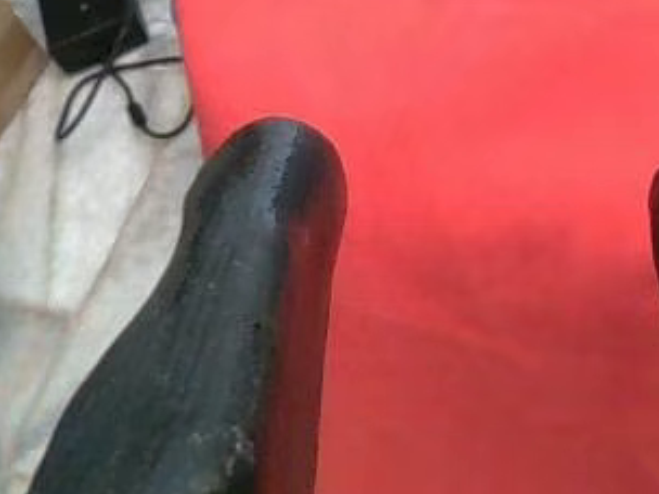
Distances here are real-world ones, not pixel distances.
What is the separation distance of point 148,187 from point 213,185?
0.830 m

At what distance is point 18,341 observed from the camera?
84.7cm

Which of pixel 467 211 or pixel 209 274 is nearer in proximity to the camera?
pixel 209 274

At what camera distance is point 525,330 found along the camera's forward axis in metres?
0.205

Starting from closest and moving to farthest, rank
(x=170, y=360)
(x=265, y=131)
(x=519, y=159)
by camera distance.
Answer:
(x=170, y=360) < (x=265, y=131) < (x=519, y=159)

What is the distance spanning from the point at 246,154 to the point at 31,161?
0.915 m

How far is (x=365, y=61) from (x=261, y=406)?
0.161m

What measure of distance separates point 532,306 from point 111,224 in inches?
28.85

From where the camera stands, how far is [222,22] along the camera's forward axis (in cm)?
23.5

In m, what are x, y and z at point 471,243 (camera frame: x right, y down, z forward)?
(0.033, -0.001, 0.200)

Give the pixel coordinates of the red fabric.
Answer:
[601,248]

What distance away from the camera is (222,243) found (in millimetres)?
74

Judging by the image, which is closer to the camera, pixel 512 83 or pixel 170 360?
pixel 170 360

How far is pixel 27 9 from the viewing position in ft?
3.519

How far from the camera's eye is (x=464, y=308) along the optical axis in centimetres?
21.1

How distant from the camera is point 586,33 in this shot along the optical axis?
191 mm

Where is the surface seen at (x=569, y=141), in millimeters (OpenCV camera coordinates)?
(52, -23, 186)

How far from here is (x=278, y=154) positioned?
0.298 ft
